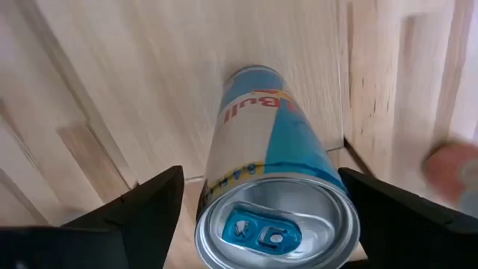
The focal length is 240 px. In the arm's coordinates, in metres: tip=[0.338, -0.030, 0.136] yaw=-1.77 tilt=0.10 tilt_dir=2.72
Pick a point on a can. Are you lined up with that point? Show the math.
Can: pixel (278, 217)
Spot straight below the gripper: (266, 175)
Offset right in the picture: about 0.002 m
Offset up in the picture: about 0.001 m
Picture right, in the arm's axes = (cos(yaw), sin(yaw)) = (cos(-1.77), sin(-1.77)) = (-0.198, -0.980)
Picture up, in the arm's axes = (-sin(yaw), cos(yaw)) = (0.980, -0.198)
Move = offset right * picture right + offset up * picture up = 0.002 * (-0.198, -0.980) + 0.001 * (0.980, -0.198) = (0.001, -0.002) m
Target = tip + move = (0.338, -0.030) + (0.001, -0.002) = (0.339, -0.032) m
Length of the move = sqrt(0.001^2 + (-0.002)^2) = 0.002 m
Lined up (within 0.02 m)? 0.002 < 0.02, so yes
